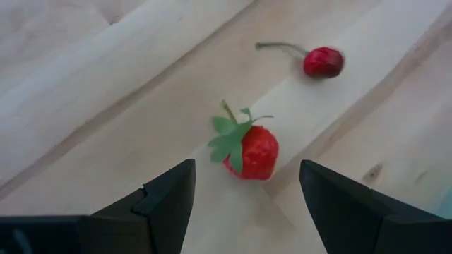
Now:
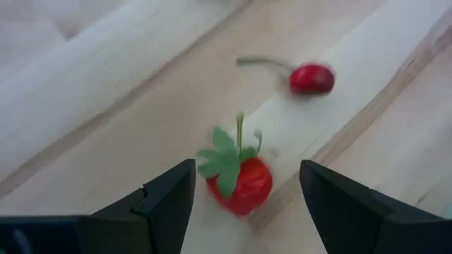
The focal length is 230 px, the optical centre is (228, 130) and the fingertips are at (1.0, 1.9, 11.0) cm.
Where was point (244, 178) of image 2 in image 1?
[249, 148]
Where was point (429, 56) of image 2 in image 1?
[435, 44]
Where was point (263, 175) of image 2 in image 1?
[267, 140]
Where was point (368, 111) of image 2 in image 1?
[374, 93]
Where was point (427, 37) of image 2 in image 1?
[434, 24]
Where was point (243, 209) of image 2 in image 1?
[255, 175]
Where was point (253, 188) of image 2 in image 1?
[260, 154]
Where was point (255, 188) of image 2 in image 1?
[261, 153]
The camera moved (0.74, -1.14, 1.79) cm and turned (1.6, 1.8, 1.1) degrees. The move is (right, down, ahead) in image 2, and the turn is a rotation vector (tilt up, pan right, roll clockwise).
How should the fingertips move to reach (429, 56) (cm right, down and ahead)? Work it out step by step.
In image 1: (435, 44)
Lens distortion: small
Corrected for the turn = (435, 44) rotated by (-1.6, -1.8, -1.1) degrees = (419, 50)
Disparity in x = 419 - 429 = -10 px
Pixels from centre = 419 - 228 = 191 px
Depth = (focal length · move right - pixels from centre · move ahead) / disparity = (230 · 0.74 - 191 · 1.79) / (-10) = (170.2 - 341.89) / (-10) = -171.69 / (-10) = 17.2 cm
Right of the camera ≈ 15.3 cm
Down from the camera ≈ -5.6 cm
From the fingertips = (right, down, depth) - fingertips = (15.3, -5.6, 17.2) - (1.0, 1.9, 11.0) = (14.3, -7.5, 6.2) cm
Between the fingers? no
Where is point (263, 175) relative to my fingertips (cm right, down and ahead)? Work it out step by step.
In image 1: (267, 140)
Lens distortion: small
Corrected for the turn = (267, 140) rotated by (-1.6, -1.8, -1.1) degrees = (260, 146)
Disparity in y = 146 - 175 = -29 px
Pixels from centre = 146 - 130 = 16 px
Depth = (focal length · move down - pixels from centre · move ahead) / disparity = (230 · (-1.14) - 16 · 1.79) / (-29) = (-262.2 - 28.64) / (-29) = -290.84 / (-29) = 10.0 cm
Right of the camera = (x - centre x) · depth / focal length = (263 - 228) · 10.0 / 230 = 1.5 cm
Down from the camera = (y - centre y) · depth / focal length = (175 - 130) · 10.0 / 230 = 2.0 cm
From the fingertips = (right, down, depth) - fingertips = (1.5, 2.0, 10.0) - (1.0, 1.9, 11.0) = (0.5, 0.1, -1.0) cm
Between the fingers? yes
